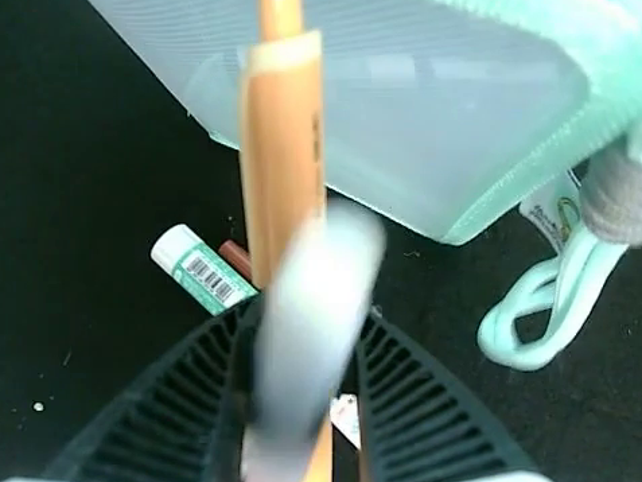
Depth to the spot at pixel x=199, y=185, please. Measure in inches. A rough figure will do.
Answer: 12 inches
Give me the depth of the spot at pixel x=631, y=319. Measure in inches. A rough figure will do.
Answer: 11 inches
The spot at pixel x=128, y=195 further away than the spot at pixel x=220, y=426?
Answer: yes
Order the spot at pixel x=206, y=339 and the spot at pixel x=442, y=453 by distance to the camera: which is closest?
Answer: the spot at pixel x=442, y=453
